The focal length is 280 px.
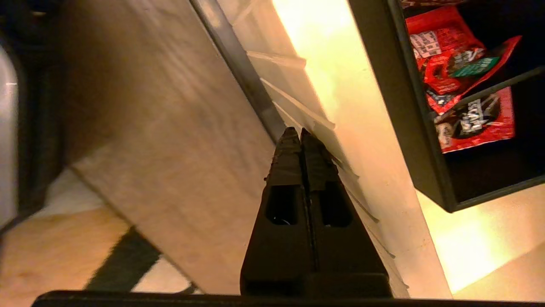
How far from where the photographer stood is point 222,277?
0.622 meters

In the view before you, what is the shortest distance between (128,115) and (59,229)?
0.846 ft

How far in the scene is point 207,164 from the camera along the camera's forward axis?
20.55 inches

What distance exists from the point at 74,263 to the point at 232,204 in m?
0.327

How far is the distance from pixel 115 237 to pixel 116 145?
0.622 ft

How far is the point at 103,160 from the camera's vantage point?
480 mm

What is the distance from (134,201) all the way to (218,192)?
0.515ft

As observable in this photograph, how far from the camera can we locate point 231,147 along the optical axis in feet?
1.706

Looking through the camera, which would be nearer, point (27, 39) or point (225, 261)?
point (27, 39)

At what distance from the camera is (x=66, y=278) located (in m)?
0.539

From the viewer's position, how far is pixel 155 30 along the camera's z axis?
1.404ft

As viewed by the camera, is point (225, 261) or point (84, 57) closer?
point (84, 57)

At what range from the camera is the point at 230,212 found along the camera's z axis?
0.569m

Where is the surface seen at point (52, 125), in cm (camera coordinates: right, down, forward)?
(-21.0, -2.8, 25.7)

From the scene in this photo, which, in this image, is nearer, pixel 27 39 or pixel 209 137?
pixel 27 39

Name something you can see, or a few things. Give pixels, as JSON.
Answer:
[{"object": "box", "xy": [419, 119]}]

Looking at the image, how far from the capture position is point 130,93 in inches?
17.78

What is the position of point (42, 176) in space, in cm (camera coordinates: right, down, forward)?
(-22.2, 2.0, 26.0)
